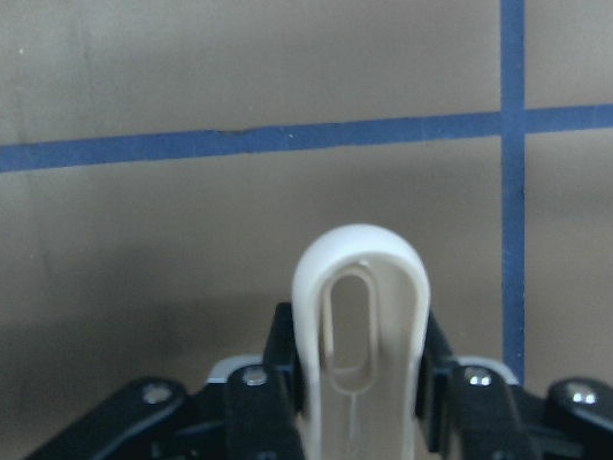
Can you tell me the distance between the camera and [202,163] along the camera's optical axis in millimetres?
202

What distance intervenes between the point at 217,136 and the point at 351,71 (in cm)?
5.6

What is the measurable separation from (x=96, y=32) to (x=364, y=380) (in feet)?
0.499

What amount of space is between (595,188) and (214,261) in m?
0.156

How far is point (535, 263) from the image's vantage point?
0.219 m

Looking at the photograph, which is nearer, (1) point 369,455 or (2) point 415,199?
(1) point 369,455

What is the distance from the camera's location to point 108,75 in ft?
0.637

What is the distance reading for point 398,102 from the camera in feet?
0.666

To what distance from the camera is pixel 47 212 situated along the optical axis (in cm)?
20.1

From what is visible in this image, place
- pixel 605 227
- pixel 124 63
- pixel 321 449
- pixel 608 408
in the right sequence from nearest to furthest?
pixel 608 408
pixel 321 449
pixel 124 63
pixel 605 227

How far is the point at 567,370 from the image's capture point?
22.8 cm

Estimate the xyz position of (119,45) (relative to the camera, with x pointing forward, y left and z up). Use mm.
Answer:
(193, 68, 67)

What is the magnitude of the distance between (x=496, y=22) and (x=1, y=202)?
0.199 m

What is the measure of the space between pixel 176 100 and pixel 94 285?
0.256 feet

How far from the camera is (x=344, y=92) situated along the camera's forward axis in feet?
0.660

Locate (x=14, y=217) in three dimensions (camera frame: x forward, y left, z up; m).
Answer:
(0.201, 0.110, 0.005)

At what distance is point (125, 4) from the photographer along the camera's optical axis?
19.1 cm

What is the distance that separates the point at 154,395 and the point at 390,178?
0.132 metres

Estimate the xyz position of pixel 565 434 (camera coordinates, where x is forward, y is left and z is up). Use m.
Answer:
(0.104, -0.050, -0.039)

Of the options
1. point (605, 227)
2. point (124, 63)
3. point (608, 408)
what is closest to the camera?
point (608, 408)

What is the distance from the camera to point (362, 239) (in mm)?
128

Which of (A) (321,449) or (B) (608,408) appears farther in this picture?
(A) (321,449)

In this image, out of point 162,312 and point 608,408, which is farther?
point 162,312
